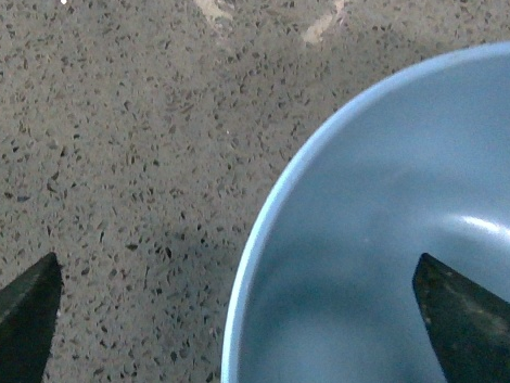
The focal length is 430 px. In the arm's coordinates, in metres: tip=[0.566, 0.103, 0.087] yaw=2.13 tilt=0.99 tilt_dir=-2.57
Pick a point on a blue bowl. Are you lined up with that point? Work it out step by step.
Blue bowl: pixel (425, 166)
Spot straight below the gripper: (230, 269)
Gap right in the image: about 0.054 m
Gap up in the image: about 0.029 m
Image right, in the arm's axes = (cos(yaw), sin(yaw)) = (cos(2.13), sin(2.13)) = (-0.531, 0.848)
Image up, in the arm's axes = (-sin(yaw), cos(yaw)) = (-0.848, -0.531)
Move = gap right * image right + gap up * image up = 0.054 * (-0.531, 0.848) + 0.029 * (-0.848, -0.531) = (-0.053, 0.030) m
Target = tip + move = (0.566, 0.103) + (-0.053, 0.030) = (0.513, 0.133) m
Length of the move = sqrt((-0.053)^2 + 0.030^2) = 0.061 m
Lined up (within 0.02 m)? 0.061 >= 0.02, so no
